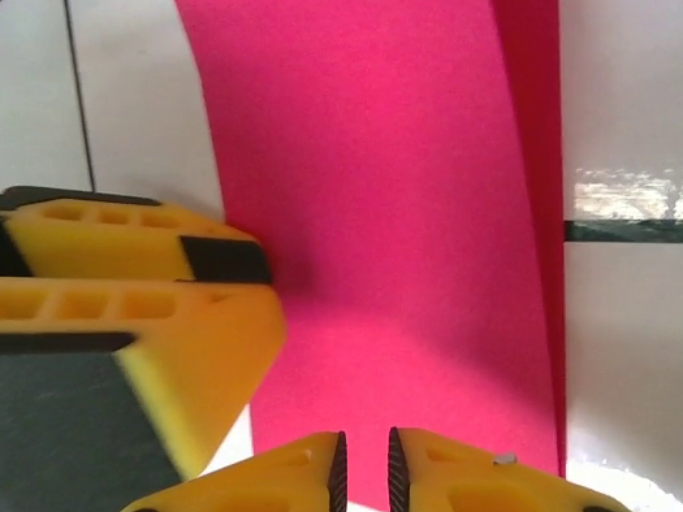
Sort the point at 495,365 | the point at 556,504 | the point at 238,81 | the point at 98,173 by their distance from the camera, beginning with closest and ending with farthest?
1. the point at 556,504
2. the point at 495,365
3. the point at 238,81
4. the point at 98,173

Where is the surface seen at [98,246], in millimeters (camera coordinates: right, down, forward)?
(-60, -2, 129)

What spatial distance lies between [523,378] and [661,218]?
1.58 inches

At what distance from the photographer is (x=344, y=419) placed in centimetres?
13.7

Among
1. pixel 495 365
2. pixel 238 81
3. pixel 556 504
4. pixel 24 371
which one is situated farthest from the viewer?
pixel 238 81

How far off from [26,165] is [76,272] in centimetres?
13.7

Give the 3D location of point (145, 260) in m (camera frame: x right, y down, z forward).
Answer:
(-0.050, 0.001, 0.133)

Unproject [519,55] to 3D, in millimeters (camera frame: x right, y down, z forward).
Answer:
(33, -37, 94)

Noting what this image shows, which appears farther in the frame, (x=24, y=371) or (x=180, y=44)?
(x=180, y=44)

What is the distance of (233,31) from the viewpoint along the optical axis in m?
0.137

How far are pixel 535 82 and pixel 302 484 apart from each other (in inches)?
3.10

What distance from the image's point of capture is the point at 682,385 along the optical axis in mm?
86

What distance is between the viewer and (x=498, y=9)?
9.5 centimetres

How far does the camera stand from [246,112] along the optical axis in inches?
5.49

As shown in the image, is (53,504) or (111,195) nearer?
(53,504)

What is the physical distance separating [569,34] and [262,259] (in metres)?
0.090

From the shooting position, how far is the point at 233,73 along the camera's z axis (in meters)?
0.140

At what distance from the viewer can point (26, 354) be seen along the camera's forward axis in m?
0.084

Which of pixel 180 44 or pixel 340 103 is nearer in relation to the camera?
pixel 340 103

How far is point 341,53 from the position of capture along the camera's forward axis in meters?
0.117

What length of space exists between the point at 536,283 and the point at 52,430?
0.092 metres

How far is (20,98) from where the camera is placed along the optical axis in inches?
8.94

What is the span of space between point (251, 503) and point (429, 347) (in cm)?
5.7
